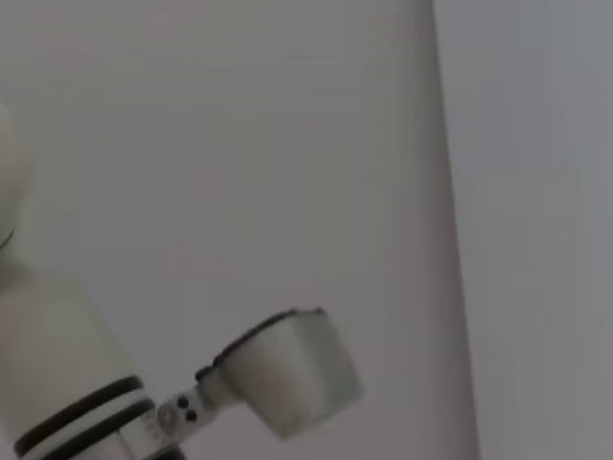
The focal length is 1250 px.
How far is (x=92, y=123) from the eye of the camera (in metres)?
0.943

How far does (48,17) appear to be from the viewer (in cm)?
94.0

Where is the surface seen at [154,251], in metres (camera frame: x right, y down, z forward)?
(-0.116, 0.017, 0.948)

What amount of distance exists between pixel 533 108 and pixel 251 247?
25.0cm

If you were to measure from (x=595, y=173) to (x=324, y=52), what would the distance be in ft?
0.989

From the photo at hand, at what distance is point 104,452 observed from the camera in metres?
0.529

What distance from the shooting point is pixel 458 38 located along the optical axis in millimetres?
963

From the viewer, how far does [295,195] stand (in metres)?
0.993

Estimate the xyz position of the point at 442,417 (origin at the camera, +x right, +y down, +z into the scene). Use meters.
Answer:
(0.109, 0.151, 1.009)

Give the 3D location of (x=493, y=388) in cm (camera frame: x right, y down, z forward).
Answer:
(13.8, 11.7, 92.3)

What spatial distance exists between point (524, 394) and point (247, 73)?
1.087ft

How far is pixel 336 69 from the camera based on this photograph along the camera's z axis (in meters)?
1.018

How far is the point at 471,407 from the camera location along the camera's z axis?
1.017m

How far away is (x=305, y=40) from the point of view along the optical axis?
1012 mm

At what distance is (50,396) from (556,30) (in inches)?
17.65

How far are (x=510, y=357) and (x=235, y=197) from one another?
0.806 ft

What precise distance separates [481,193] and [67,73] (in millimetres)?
322

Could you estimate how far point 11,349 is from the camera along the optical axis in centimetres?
53.9
